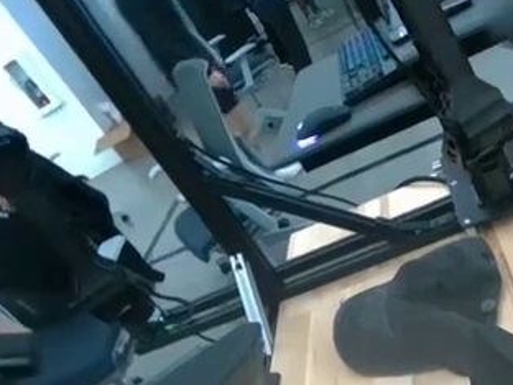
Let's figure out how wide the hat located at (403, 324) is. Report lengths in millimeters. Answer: 139 millimeters
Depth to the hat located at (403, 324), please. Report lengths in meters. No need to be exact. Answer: 0.60 meters
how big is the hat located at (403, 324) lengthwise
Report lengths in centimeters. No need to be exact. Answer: 20 centimeters
